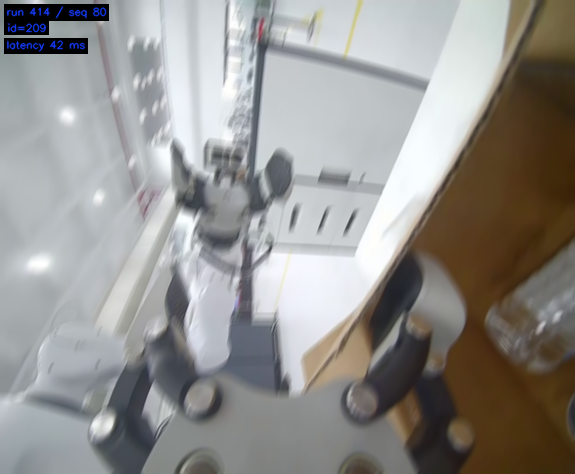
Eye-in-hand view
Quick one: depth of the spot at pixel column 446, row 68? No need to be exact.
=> The depth is 319 mm.
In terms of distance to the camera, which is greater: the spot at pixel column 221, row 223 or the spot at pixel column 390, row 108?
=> The spot at pixel column 390, row 108 is further.
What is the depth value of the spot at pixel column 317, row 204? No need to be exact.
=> It's 895 mm away.
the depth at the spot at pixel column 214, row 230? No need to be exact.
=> The camera is 297 mm from the spot at pixel column 214, row 230.
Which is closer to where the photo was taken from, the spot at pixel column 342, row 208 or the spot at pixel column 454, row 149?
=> The spot at pixel column 454, row 149, by the look of it.
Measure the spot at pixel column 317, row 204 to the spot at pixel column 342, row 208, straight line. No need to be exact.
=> Just about 108 mm.
